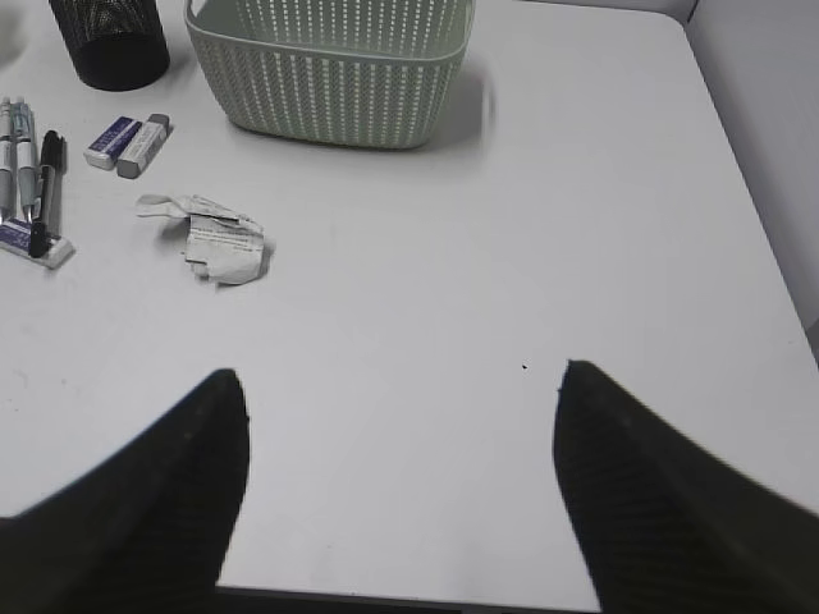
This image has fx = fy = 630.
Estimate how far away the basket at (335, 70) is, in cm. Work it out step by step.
Actual size ≈ 18.4 cm
Edges: (205, 75), (457, 75)
Size in pixels = 457 − 205 = 252 px
Distance from the camera = focal length × actual size / size in pixels = 630 × 18.4 / 252 = 46.0 cm
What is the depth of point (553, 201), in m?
0.478
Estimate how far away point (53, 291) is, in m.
0.401
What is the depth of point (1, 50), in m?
0.549
